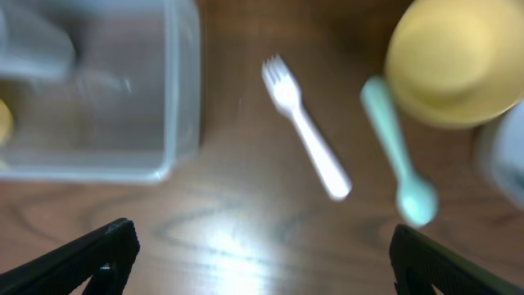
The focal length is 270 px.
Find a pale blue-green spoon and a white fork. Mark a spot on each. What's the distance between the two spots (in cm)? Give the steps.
Pale blue-green spoon: at (417, 203), depth ≈ 26.9 cm
White fork: at (282, 86), depth ≈ 28.1 cm
Difference in the image plane ≈ 18.3 cm
Depth difference = 28.1 − 26.9 = 1.2 cm
Distance = √(difference in the image plane² + depth difference²) = √(18.3² + 1.2²) = 18.3 cm
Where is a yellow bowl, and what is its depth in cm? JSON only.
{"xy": [455, 57], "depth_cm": 26.2}
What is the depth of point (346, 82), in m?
0.277
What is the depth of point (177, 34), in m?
0.290
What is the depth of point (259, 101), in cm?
28.9
